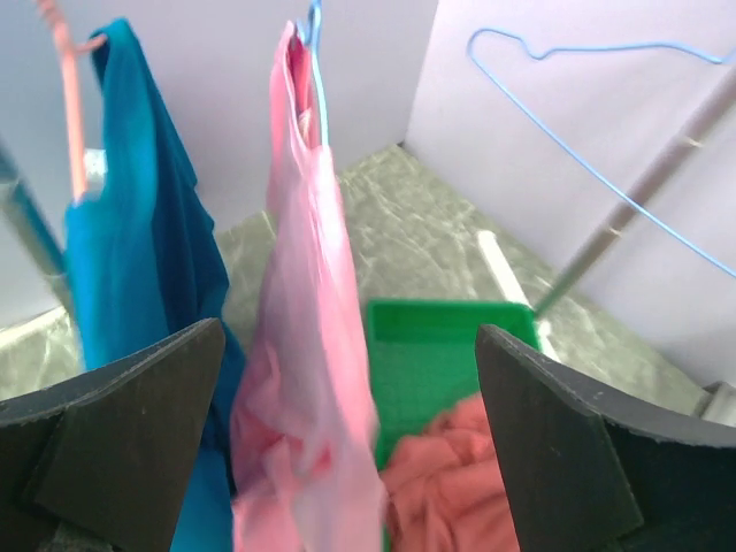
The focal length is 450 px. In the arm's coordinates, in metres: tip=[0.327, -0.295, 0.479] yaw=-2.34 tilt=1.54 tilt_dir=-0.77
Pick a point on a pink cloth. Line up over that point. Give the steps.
Pink cloth: at (449, 503)
Where the gripper would land: (302, 538)
Offset right in the image: about 0.150 m
Offset up in the image: about 0.027 m
Image right, in the arm's axes = (cos(yaw), sin(yaw)) = (cos(-2.34), sin(-2.34)) = (-0.696, -0.718)
Image up, in the arm's axes = (-sin(yaw), cos(yaw)) = (0.718, -0.696)
Move = offset right * image right + offset up * image up = 0.150 * (-0.696, -0.718) + 0.027 * (0.718, -0.696) = (-0.085, -0.126) m
Goal = tip + move = (0.327, -0.295) + (-0.085, -0.126) = (0.242, -0.421) m
Length of the move = sqrt((-0.085)^2 + (-0.126)^2) = 0.152 m
Lined up before moving (within 0.02 m)? 0.152 >= 0.02, so no
